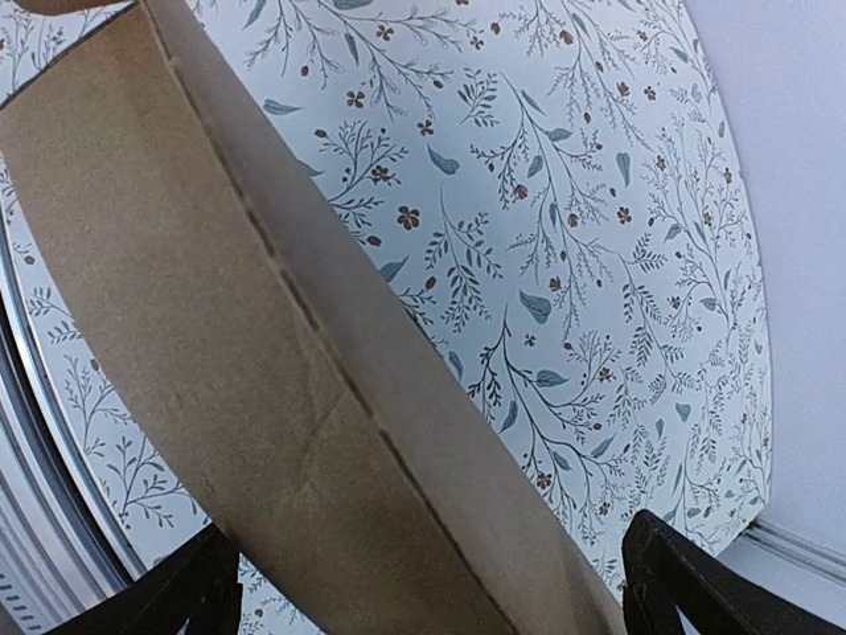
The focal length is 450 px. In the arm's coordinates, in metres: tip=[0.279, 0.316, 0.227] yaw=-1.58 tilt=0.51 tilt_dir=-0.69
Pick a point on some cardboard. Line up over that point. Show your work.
Cardboard: at (262, 353)
Going straight down, the gripper lands at: (320, 382)
Offset right in the picture ≈ -0.032 m
Offset up in the picture ≈ 0.048 m
Picture right, in the arm's axes = (cos(yaw), sin(yaw)) = (cos(-1.58), sin(-1.58)) = (-0.009, -1.000)
Picture up, in the arm's axes = (-sin(yaw), cos(yaw)) = (1.000, -0.009)
Move = offset right × picture right + offset up × picture up = -0.032 × (-0.009, -1.000) + 0.048 × (1.000, -0.009) = (0.048, 0.032) m
Goal = tip + move = (0.279, 0.316) + (0.048, 0.032) = (0.327, 0.348) m
Length of the move = √(0.048² + 0.032²) = 0.058 m
Lined up already (within 0.02 m)? 0.058 ≥ 0.02, so no
